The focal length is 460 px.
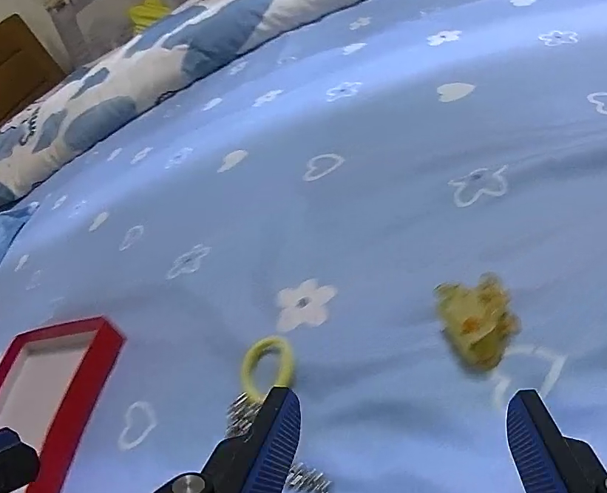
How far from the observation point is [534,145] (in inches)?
11.29

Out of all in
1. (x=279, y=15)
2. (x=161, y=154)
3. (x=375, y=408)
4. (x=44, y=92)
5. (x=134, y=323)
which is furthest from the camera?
(x=44, y=92)

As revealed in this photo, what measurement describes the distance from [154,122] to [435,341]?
2.496ft

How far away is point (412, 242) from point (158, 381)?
0.653 ft

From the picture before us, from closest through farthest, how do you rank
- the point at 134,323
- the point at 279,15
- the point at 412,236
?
the point at 412,236 → the point at 134,323 → the point at 279,15

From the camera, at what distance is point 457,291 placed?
0.209 m

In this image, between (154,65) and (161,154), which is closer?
(161,154)

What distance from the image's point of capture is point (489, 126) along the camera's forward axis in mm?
328

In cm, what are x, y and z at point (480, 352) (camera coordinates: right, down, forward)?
(8.0, 4.9, 19.3)

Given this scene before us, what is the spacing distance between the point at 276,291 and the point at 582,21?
0.443 m

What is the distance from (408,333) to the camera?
229 millimetres

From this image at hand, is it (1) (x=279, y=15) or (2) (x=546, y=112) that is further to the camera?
(1) (x=279, y=15)

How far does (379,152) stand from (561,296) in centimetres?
20.9

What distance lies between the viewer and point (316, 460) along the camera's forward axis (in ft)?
0.660

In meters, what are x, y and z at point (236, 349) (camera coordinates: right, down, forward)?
(-0.045, 0.065, 0.287)

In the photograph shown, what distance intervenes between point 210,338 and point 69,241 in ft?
1.426

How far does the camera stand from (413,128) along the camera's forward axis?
373 mm

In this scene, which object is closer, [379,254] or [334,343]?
[334,343]

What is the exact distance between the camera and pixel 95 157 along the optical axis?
0.895 metres

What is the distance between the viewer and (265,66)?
0.738 metres

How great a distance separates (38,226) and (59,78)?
1.087 meters

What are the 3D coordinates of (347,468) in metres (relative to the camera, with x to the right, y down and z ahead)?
(0.017, 0.101, 0.190)

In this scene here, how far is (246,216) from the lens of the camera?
39.5 centimetres
